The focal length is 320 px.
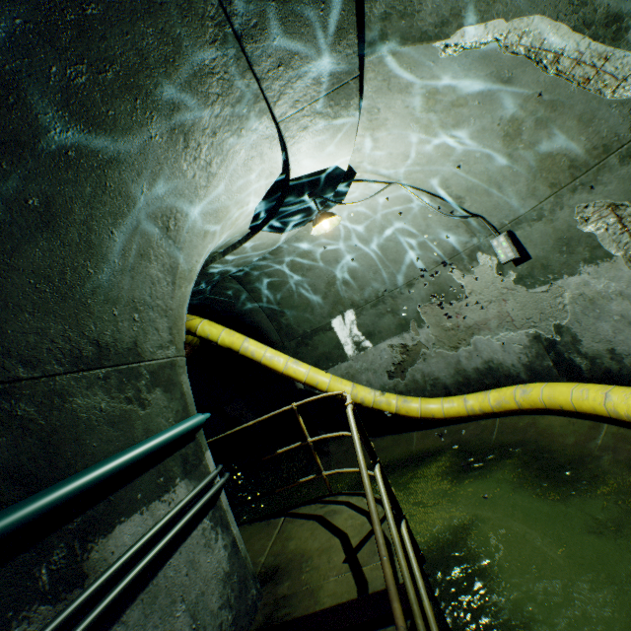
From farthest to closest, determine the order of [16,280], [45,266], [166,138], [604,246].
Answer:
1. [604,246]
2. [166,138]
3. [45,266]
4. [16,280]

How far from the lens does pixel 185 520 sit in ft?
7.22

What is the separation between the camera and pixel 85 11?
4.93ft

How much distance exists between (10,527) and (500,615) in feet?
12.0

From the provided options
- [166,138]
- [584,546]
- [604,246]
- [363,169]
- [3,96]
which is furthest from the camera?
[363,169]

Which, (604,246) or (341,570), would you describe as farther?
(604,246)

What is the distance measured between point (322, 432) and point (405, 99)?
6.56 meters

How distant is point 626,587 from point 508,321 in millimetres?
3387

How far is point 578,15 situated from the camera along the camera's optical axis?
7.09ft

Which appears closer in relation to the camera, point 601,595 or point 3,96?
point 3,96

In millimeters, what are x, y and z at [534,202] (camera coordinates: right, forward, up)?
(2677, 3850, 1377)

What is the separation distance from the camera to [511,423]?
17.0 ft

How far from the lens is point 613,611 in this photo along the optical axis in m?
2.41

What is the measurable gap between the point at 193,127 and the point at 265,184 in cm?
141

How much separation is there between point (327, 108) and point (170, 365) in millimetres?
2759

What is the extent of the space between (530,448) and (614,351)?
5.68ft

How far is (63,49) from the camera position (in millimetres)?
1521

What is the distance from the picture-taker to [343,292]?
22.7 ft

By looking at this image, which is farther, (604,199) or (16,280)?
(604,199)

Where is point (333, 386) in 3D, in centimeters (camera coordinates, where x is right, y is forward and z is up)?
(37, 641, -145)

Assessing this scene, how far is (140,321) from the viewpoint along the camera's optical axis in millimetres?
2516

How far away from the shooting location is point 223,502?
2.81 metres

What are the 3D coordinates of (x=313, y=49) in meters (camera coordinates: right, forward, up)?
(-0.02, 2.31, 1.94)
